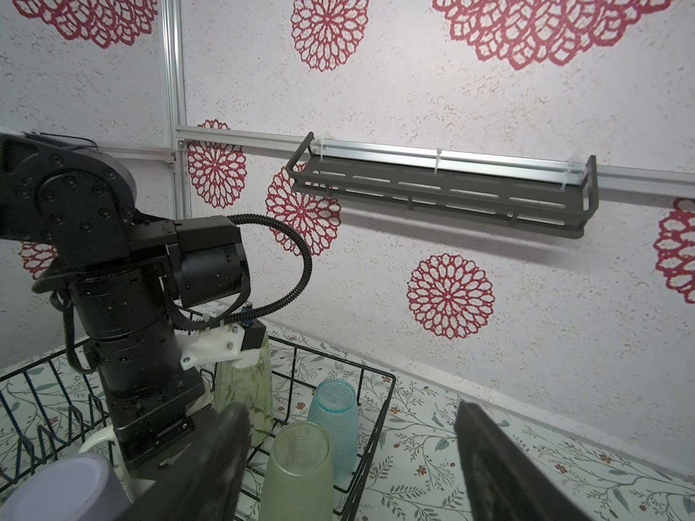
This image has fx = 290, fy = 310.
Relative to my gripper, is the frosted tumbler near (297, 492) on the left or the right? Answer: Left, judging by the image.
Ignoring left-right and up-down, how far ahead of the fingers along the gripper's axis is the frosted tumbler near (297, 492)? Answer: Something like 8.0 centimetres.
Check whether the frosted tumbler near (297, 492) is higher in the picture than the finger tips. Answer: No.
